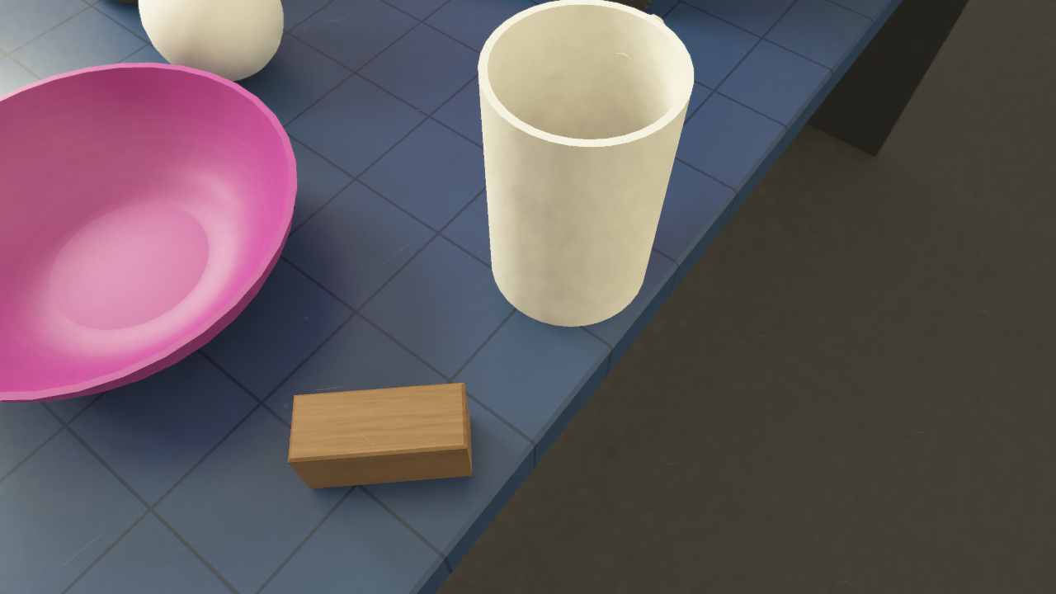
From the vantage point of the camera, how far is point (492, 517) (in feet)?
0.95

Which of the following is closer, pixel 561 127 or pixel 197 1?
pixel 561 127

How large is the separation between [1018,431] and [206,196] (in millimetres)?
1013

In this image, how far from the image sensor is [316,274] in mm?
323

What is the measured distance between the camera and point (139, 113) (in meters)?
0.34

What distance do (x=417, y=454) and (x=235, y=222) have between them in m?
0.15

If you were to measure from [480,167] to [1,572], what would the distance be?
24.9 cm

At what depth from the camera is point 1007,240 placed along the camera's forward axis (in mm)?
1100

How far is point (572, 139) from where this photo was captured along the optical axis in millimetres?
218

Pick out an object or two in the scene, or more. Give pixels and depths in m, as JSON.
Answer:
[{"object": "mug", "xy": [577, 189], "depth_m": 0.233}]

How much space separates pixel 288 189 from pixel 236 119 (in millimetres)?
59

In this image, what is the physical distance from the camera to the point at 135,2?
16.29 inches

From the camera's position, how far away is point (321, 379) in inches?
11.64

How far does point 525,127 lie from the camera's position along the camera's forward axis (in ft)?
0.72

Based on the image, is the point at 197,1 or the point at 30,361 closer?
the point at 30,361

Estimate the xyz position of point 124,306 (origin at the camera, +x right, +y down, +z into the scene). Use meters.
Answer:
(-0.172, 0.004, 0.309)

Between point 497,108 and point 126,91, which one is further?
point 126,91

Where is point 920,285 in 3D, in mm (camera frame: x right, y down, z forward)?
(572, -16, 1057)
